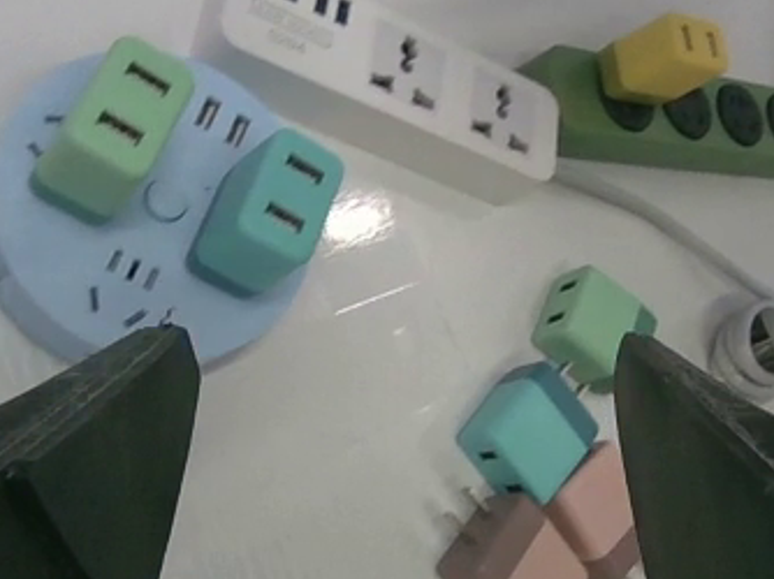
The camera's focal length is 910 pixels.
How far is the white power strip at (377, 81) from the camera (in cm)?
38.3
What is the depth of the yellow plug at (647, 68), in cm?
40.6
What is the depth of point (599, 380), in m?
0.402
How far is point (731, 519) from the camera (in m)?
0.089
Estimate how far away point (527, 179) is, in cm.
39.0
